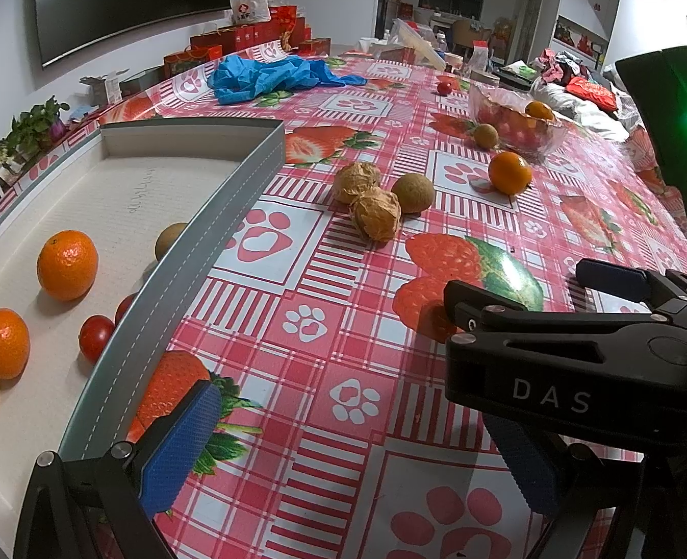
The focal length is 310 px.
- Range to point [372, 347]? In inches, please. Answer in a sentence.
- The distance from the camera to point [372, 347] is 5.1 in.
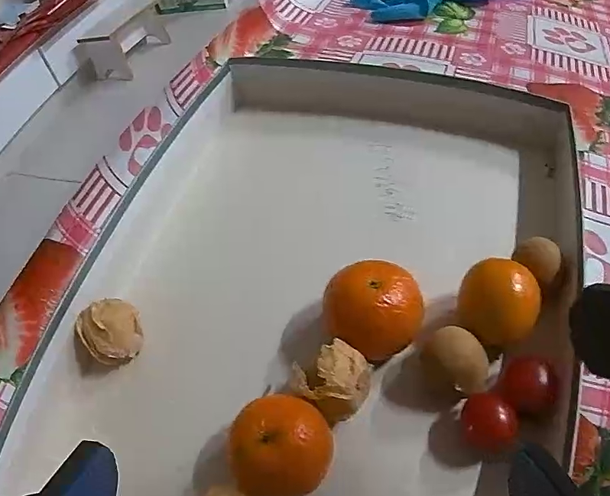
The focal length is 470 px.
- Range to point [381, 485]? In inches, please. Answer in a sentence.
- The distance from the camera to point [381, 485] is 6.1 in.
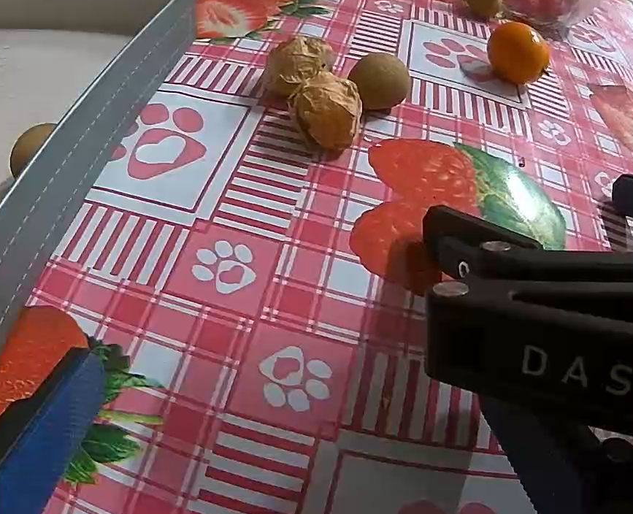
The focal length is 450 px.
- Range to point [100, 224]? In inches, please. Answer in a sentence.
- The distance from the camera to point [100, 224] is 5.4 in.
